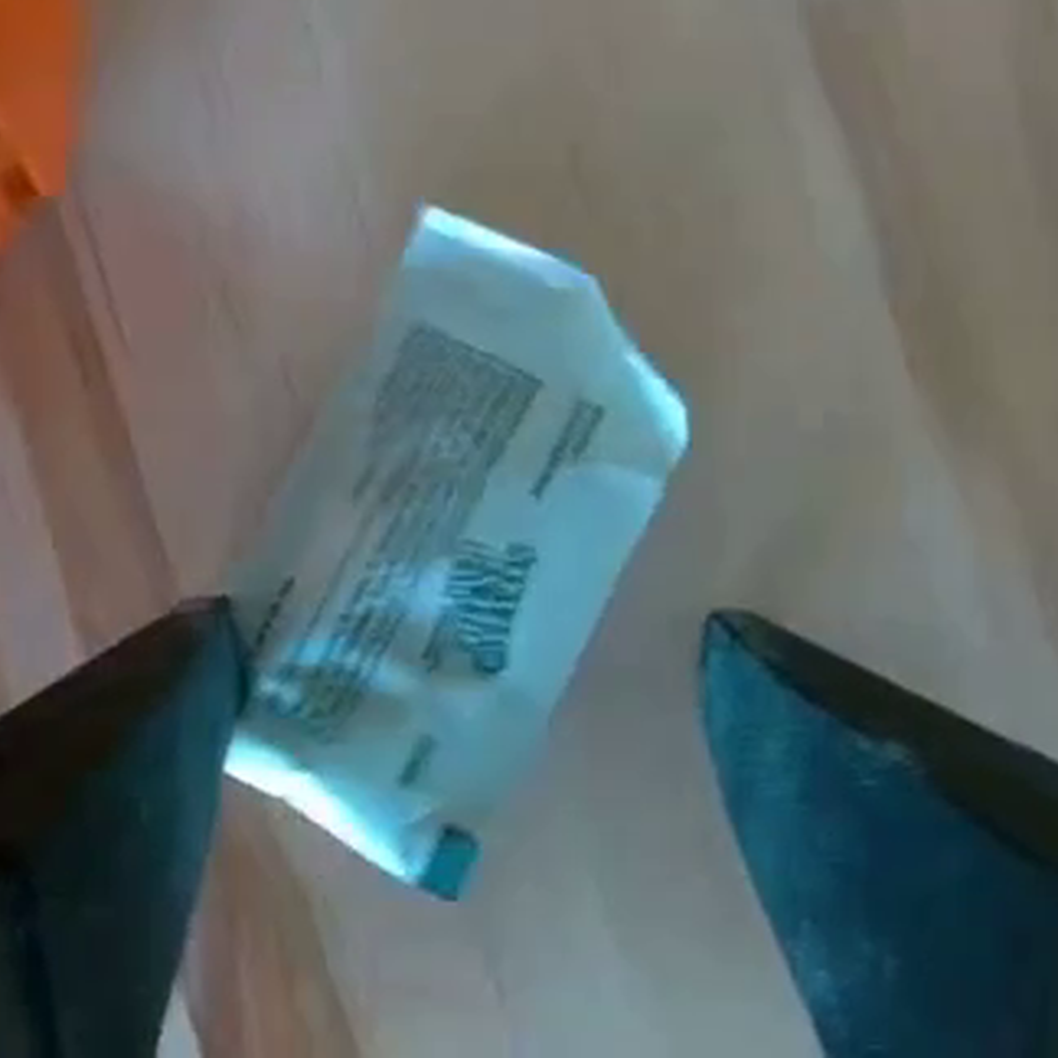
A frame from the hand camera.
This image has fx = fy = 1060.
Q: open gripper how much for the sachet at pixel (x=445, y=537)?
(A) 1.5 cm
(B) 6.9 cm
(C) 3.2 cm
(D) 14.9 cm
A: C
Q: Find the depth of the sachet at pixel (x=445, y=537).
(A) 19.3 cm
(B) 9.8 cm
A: B
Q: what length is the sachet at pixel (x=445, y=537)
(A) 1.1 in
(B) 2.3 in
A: B
